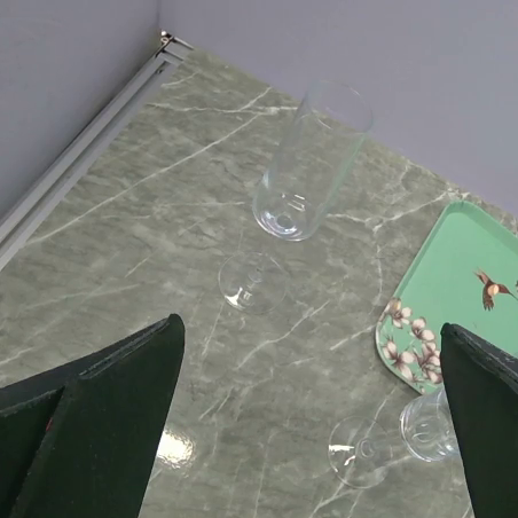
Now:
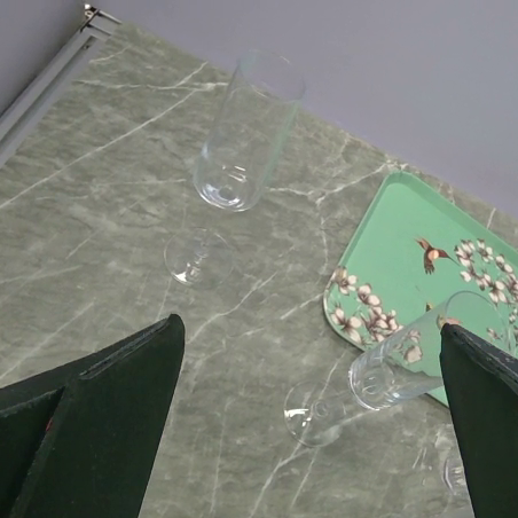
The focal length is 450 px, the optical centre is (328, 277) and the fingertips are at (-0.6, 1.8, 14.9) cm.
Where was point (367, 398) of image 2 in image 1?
[417, 445]
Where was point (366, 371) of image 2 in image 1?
[419, 417]
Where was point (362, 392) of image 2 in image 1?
[413, 439]
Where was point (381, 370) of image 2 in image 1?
[435, 418]
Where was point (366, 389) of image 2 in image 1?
[417, 435]
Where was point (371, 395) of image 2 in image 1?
[422, 443]
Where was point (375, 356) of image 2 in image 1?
[430, 403]
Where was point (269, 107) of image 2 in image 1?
[332, 133]
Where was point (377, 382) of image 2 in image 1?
[430, 430]
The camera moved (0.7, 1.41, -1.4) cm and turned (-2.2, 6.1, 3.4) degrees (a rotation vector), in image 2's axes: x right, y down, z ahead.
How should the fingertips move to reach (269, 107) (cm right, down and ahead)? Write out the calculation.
In image 1: (332, 133)
Lens distortion: small, but the shift is too small to rely on once the turn is undone
Depth by eye ~ 33.3 cm
Right of the camera = (x - centre x) * depth / focal length = (269 - 328) * 33.3 / 450 = -4.4 cm
Down from the camera = (y - centre y) * depth / focal length = (107 - 277) * 33.3 / 450 = -12.6 cm
Offset = (right, down, depth) - fingertips = (-4.4, -12.6, 33.3) - (-0.6, 1.8, 14.9) = (-3.8, -14.4, 18.4) cm
Would closing now pinch that exact spot? no
